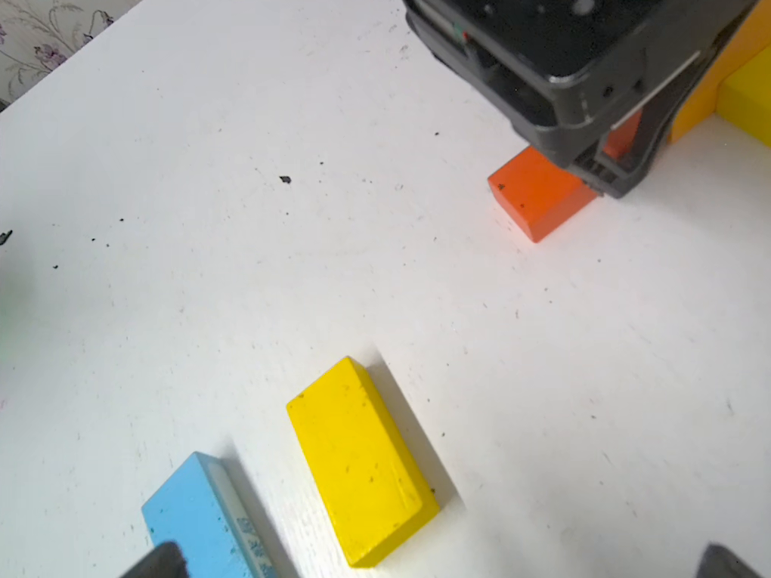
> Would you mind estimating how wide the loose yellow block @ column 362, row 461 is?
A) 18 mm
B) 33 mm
B)
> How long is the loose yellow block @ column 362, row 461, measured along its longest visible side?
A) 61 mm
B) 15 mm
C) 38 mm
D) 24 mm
A)
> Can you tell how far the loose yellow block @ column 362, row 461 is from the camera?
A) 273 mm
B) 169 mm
B)
